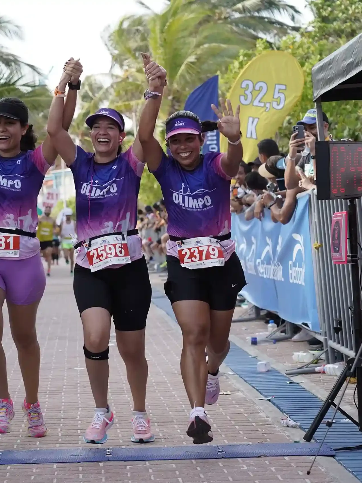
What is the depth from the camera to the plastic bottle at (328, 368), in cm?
839.8
